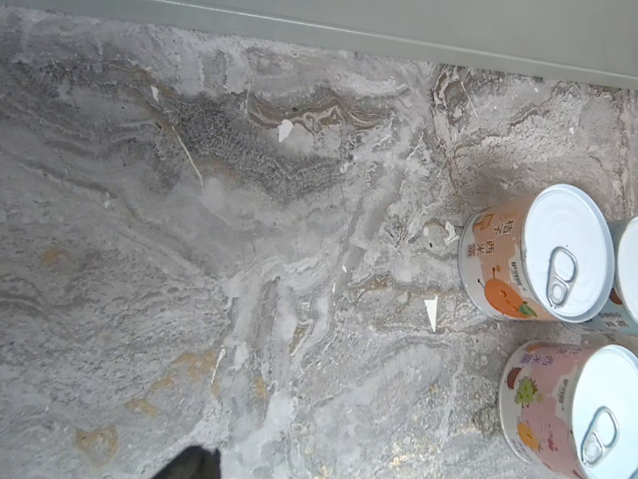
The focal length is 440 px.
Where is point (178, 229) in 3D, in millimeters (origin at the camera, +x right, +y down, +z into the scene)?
(-63, -5, 232)

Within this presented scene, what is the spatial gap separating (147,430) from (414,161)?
188mm

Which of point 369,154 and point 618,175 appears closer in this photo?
point 369,154

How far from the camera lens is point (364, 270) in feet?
0.846

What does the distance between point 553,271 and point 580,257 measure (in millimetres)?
26

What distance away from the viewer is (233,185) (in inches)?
9.53

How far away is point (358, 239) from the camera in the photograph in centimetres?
25.8

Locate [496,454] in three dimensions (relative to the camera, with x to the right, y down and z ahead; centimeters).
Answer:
(11.2, 12.7, 27.0)

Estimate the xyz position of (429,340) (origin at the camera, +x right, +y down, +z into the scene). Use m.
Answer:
(0.067, 0.057, 0.265)

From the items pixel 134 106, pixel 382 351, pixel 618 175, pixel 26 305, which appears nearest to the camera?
pixel 26 305

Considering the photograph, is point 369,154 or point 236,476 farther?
point 369,154

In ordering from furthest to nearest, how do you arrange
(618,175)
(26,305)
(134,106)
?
(618,175) → (134,106) → (26,305)

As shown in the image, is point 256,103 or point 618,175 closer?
point 256,103

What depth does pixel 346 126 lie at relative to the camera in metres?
0.265

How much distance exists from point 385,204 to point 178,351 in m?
0.127

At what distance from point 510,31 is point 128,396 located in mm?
272

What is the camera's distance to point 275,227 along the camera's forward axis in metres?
0.246

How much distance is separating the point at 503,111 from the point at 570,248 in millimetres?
120

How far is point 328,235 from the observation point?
0.831 feet

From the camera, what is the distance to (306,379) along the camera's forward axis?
24.1cm

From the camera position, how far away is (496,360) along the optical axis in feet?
0.910

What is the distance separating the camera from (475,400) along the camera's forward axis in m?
0.269

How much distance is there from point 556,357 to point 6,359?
26.2 cm
